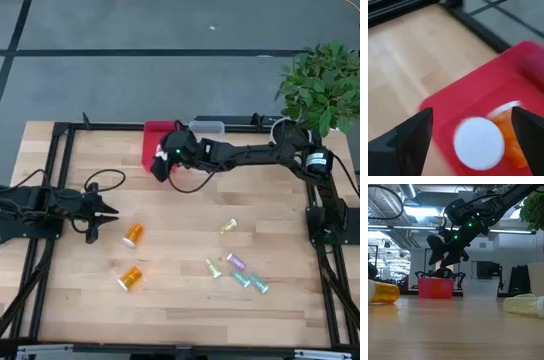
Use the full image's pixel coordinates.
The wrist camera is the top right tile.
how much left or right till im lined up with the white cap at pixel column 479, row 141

right by 0.6 centimeters

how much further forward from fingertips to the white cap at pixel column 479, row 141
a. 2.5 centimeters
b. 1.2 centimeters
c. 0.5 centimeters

a

